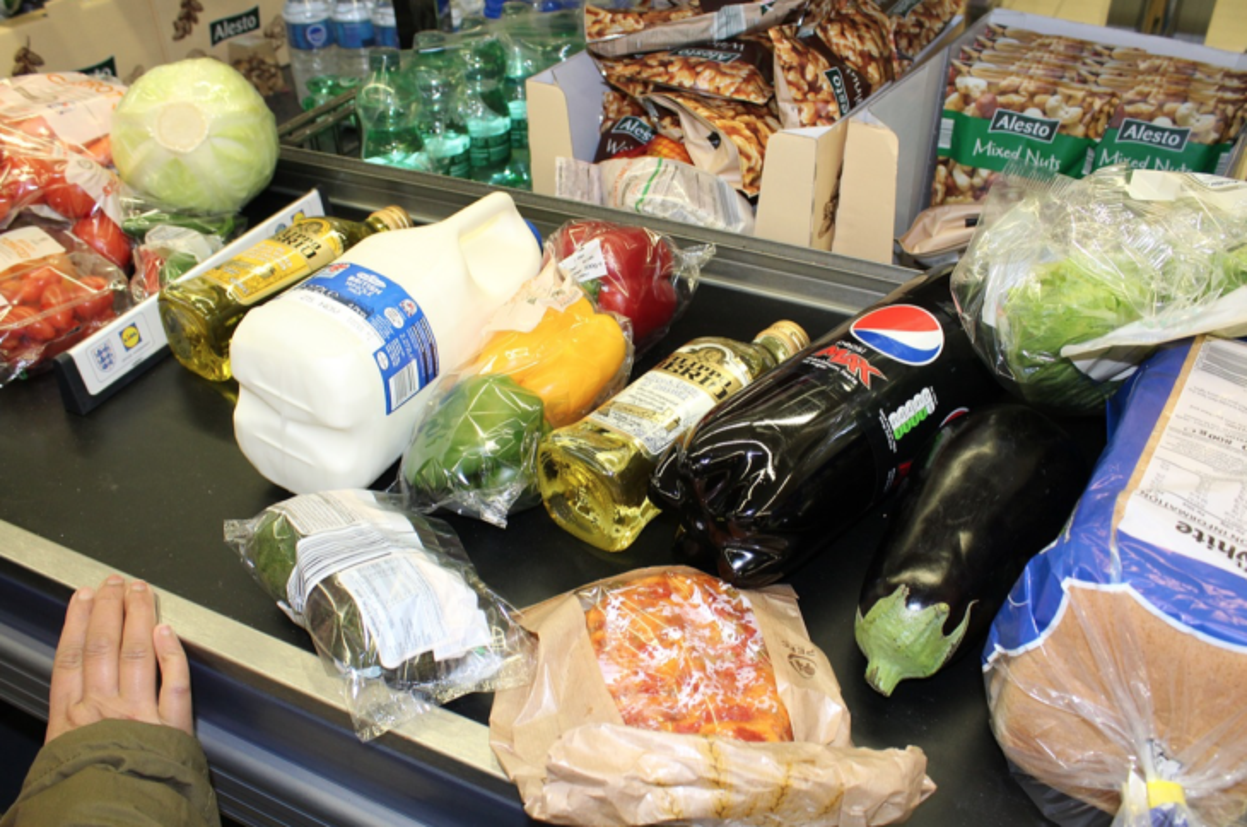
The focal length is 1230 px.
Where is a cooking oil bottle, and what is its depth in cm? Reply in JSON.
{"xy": [643, 431], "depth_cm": 81.6}
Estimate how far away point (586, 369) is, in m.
0.887
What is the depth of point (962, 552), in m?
0.722
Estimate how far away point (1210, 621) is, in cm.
60.9
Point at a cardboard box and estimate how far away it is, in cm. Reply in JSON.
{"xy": [781, 171], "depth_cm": 106.7}
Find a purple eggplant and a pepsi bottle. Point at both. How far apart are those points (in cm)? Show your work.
Purple eggplant: at (964, 539), depth ≈ 72.6 cm
Pepsi bottle: at (820, 436), depth ≈ 76.1 cm
Difference in the image plane ≈ 10.0 cm
Depth difference = 76.1 - 72.6 = 3.5 cm
Straight-line distance = sqrt(difference in the image plane^2 + depth difference^2) = sqrt(10.0^2 + 3.5^2) = 10.6 cm
